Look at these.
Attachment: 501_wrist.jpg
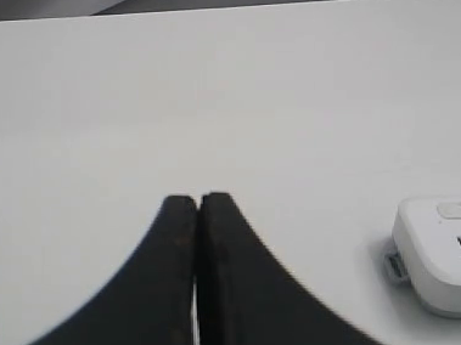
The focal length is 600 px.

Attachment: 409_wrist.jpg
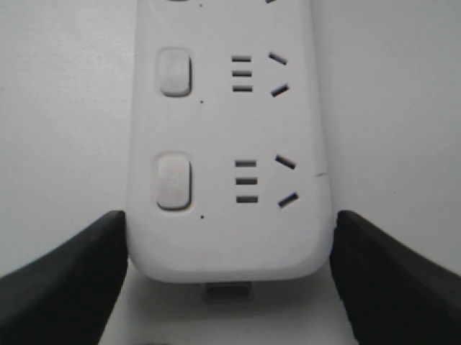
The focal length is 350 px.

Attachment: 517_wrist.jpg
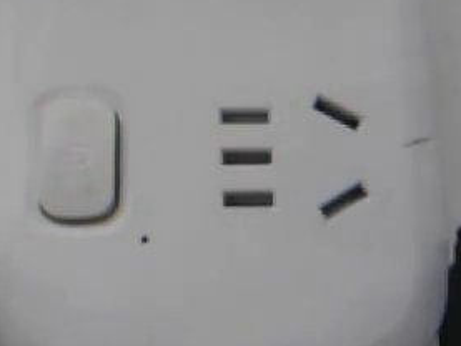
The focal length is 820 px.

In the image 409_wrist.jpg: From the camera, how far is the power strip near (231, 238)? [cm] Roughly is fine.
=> 12
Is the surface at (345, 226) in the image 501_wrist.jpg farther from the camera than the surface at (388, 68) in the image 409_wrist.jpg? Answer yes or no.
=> Yes
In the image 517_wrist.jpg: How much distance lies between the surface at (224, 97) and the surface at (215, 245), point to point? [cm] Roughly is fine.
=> 2
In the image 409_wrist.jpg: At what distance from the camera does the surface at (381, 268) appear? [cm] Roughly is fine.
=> 9
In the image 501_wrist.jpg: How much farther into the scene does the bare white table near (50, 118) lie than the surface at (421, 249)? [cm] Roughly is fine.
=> 16
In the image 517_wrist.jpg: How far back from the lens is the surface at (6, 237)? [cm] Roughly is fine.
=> 12
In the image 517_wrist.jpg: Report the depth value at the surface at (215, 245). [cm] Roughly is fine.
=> 12
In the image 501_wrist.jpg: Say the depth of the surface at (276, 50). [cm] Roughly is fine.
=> 60
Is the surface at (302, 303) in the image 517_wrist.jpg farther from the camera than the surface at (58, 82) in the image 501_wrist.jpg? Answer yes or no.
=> No
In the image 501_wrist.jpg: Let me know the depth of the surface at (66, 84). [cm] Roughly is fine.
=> 54
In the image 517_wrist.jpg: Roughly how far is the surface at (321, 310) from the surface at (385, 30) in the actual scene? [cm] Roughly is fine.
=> 5
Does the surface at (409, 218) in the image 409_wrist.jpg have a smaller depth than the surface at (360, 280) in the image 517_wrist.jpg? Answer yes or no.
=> No
